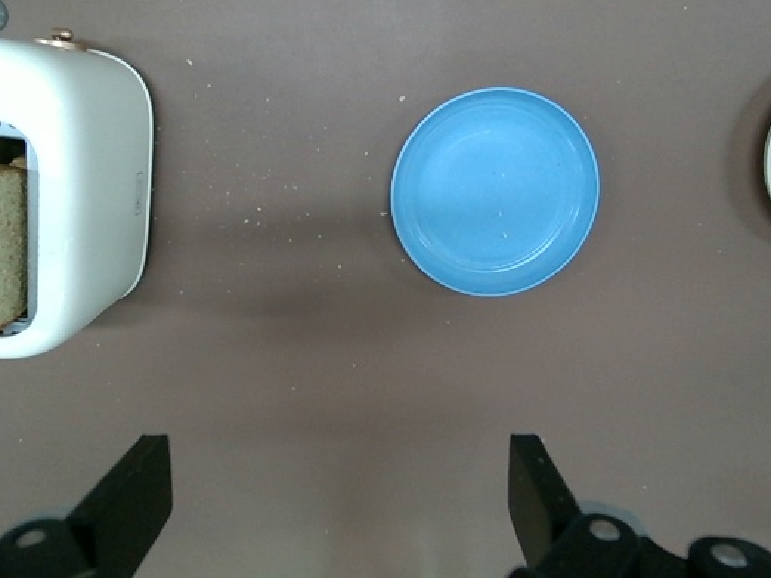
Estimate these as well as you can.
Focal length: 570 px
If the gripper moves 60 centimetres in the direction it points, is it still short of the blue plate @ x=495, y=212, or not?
No.

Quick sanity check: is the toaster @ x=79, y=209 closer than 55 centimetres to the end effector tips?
Yes.

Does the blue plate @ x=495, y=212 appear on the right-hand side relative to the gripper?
Yes.

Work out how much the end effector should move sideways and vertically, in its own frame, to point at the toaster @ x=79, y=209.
19.9 centimetres left; 5.6 centimetres up.

